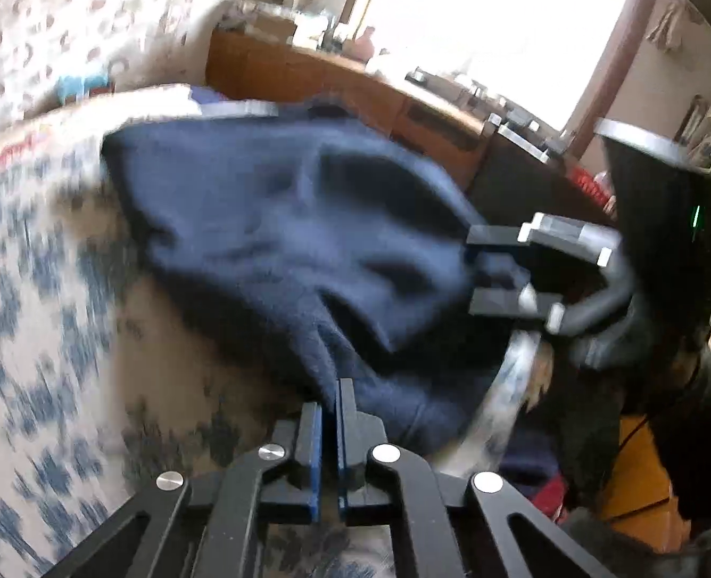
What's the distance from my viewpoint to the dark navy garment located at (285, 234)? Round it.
The distance from the camera to the dark navy garment located at (285, 234) is 18 cm.
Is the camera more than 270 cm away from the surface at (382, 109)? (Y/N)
N
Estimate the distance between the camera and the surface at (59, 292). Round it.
The surface at (59, 292) is at a depth of 14 cm.
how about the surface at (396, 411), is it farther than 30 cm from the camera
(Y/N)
N
